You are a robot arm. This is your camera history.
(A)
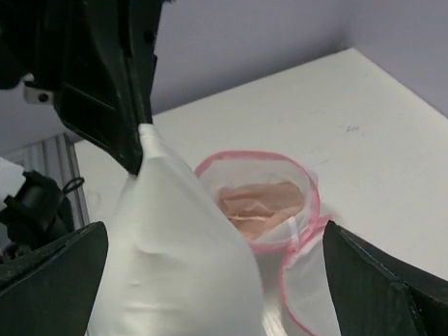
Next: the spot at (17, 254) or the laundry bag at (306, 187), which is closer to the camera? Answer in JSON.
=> {"result": "laundry bag at (306, 187)"}
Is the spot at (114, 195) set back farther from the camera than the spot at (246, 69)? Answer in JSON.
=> {"result": false}
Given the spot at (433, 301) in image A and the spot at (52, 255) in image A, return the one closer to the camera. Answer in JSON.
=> {"result": "spot at (433, 301) in image A"}
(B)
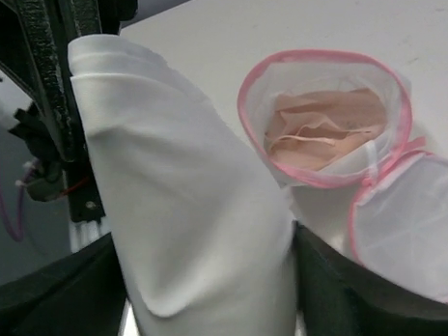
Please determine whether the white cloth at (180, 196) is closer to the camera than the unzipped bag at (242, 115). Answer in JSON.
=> {"result": true}
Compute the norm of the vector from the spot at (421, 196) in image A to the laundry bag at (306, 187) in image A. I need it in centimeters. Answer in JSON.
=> {"result_cm": 22.9}
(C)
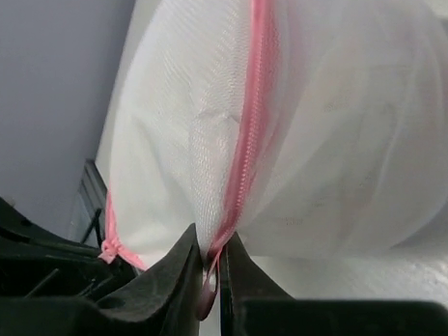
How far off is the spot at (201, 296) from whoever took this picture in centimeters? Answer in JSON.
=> {"result_cm": 11.6}
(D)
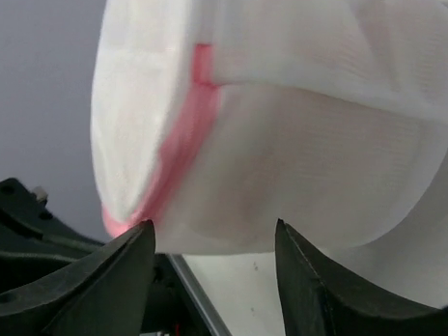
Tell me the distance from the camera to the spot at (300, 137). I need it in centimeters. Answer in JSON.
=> {"result_cm": 14.0}
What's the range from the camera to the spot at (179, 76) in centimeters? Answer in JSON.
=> {"result_cm": 11.9}
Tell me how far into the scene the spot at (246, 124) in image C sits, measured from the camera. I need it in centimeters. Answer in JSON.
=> {"result_cm": 11.5}
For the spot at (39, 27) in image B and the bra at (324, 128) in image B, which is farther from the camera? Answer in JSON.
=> {"result": "bra at (324, 128) in image B"}
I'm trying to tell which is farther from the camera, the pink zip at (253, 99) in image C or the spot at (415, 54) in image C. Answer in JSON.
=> {"result": "spot at (415, 54) in image C"}
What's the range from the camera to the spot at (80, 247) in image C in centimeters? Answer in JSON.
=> {"result_cm": 24.4}
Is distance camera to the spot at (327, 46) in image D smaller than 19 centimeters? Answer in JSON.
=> {"result": true}
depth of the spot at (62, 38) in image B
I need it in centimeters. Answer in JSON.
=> {"result_cm": 9.1}
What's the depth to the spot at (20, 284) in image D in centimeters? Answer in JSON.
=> {"result_cm": 19.6}
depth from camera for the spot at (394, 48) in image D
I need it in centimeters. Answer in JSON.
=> {"result_cm": 14.9}
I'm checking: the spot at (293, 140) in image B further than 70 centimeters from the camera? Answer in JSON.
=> {"result": false}
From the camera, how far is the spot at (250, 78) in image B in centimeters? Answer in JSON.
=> {"result_cm": 39.7}
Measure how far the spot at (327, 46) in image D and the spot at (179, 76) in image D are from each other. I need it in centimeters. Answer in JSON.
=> {"result_cm": 5.3}
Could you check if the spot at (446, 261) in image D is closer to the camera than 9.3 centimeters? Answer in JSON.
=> {"result": false}
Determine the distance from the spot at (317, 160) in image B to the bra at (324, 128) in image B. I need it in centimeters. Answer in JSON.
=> {"result_cm": 4.5}
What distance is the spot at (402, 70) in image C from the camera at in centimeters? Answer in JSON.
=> {"result_cm": 18.7}
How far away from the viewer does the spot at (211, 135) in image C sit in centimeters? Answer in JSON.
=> {"result_cm": 12.1}
